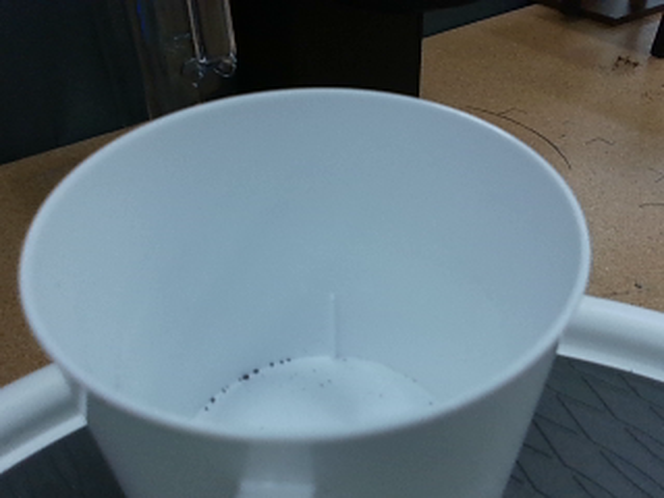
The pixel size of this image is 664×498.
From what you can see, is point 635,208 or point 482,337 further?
point 635,208

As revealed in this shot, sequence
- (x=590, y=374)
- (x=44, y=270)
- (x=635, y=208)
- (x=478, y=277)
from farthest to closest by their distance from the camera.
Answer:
(x=635, y=208)
(x=590, y=374)
(x=478, y=277)
(x=44, y=270)

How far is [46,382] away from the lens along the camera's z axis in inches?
6.04

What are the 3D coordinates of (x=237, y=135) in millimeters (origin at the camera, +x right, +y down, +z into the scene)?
(-19, -20, 114)

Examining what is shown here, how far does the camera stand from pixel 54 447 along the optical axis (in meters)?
0.151

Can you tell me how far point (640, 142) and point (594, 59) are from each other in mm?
218

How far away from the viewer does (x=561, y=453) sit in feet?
0.487

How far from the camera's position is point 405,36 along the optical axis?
1.547 ft

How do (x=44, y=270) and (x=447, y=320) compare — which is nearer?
(x=44, y=270)

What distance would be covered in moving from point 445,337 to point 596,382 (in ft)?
0.186

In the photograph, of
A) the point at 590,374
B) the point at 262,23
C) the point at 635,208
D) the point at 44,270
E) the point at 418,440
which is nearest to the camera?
the point at 418,440

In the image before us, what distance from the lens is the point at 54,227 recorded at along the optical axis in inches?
3.48

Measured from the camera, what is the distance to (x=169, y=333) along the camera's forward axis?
124mm

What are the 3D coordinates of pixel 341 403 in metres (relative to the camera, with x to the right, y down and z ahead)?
(0.000, 0.035, 0.142)

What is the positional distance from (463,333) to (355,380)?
0.032m

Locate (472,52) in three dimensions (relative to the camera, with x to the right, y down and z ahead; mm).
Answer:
(168, -253, 826)

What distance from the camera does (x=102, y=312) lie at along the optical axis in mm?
101

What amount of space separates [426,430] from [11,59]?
65.2 centimetres

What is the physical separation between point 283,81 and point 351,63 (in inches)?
2.01

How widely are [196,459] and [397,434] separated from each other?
2.0 centimetres

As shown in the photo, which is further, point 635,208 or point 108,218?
point 635,208

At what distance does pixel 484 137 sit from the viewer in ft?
0.338

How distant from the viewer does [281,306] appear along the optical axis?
142 millimetres
